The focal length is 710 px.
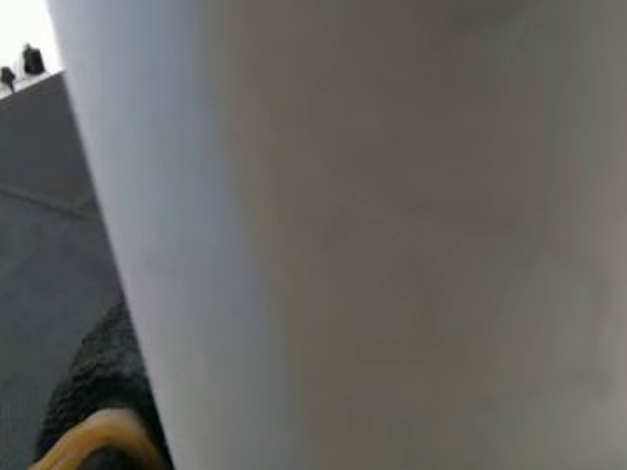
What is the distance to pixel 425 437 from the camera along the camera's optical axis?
0.063 metres

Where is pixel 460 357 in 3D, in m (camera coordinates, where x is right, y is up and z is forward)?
(0.012, -0.010, 0.059)

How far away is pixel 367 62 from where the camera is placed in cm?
4.8

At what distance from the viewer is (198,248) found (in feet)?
0.196

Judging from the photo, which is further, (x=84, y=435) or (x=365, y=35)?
(x=84, y=435)

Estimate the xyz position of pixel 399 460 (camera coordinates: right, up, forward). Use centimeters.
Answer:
(0.8, -2.0, 6.5)

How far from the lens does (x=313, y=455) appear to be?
6.6 cm

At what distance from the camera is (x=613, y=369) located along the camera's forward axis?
0.062 metres

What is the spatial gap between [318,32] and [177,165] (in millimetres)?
16

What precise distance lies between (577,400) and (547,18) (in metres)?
0.034

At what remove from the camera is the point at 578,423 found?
2.51 inches

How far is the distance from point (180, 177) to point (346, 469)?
0.101ft

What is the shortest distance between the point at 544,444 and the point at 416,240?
24 millimetres

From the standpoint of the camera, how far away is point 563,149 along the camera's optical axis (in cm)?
5.1

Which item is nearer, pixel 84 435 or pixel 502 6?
pixel 502 6

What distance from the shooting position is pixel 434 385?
0.198ft

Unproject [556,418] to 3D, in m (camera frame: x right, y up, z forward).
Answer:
(0.021, -0.016, 0.063)

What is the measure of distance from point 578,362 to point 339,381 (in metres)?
0.020

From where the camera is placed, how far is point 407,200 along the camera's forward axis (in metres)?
0.053
